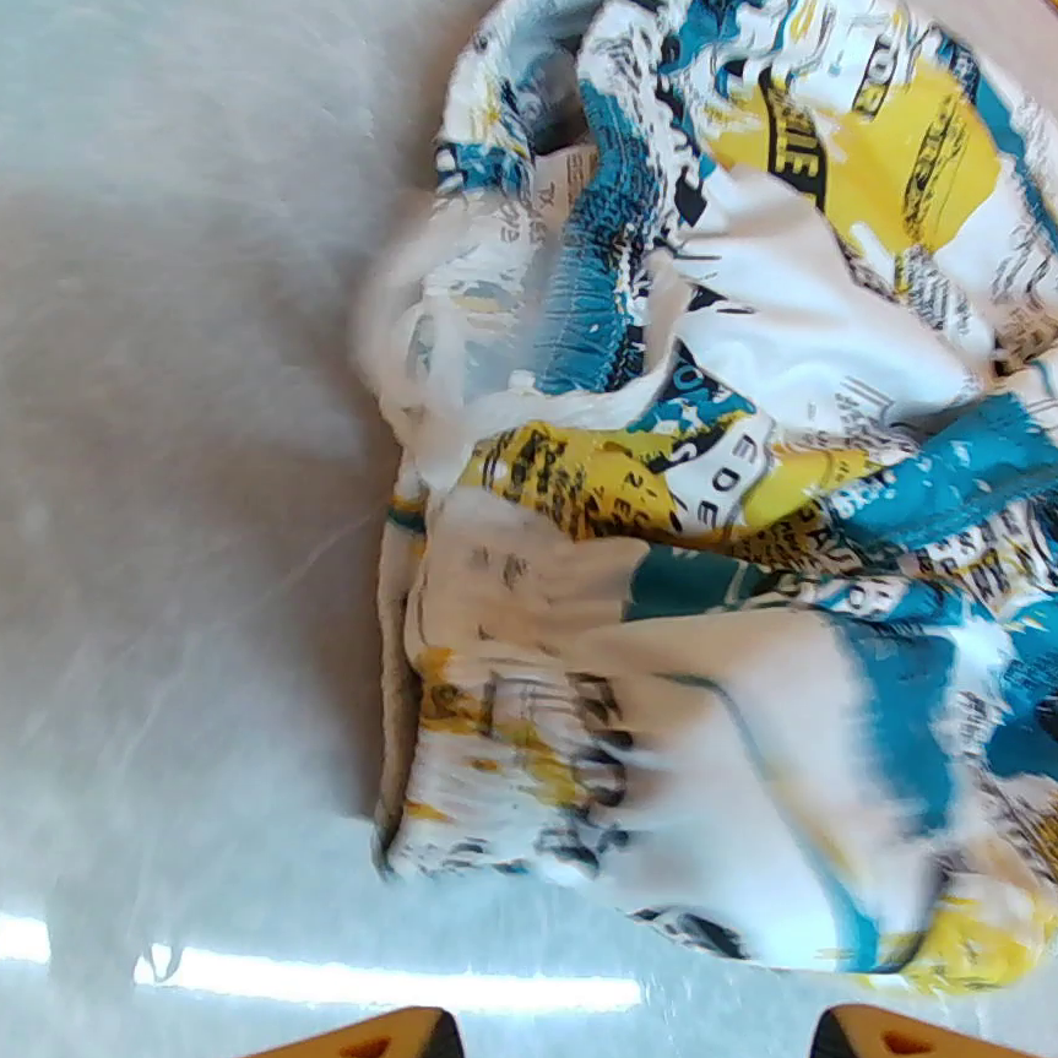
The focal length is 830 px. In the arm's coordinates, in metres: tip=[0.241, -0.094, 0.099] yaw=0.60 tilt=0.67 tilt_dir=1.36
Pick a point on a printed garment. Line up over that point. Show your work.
Printed garment: pixel (813, 530)
Where the gripper would land: (357, 815)
Error right in the image ≈ 0.111 m
Error up in the image ≈ 0.065 m
Image right, in the arm's axes = (cos(yaw), sin(yaw)) = (cos(0.60), sin(0.60)) = (0.825, 0.565)
Image up, in the arm's axes = (-sin(yaw), cos(yaw)) = (-0.565, 0.825)
Move = error right · image right + error up · image up = 0.111 · (0.825, 0.565) + 0.065 · (-0.565, 0.825) = (0.055, 0.116) m
Target = tip + move = (0.241, -0.094) + (0.055, 0.116) = (0.296, 0.022) m
Length of the move = √(0.055² + 0.116²) = 0.128 m
Already lined up (within 0.02 m)? 0.128 ≥ 0.02, so no
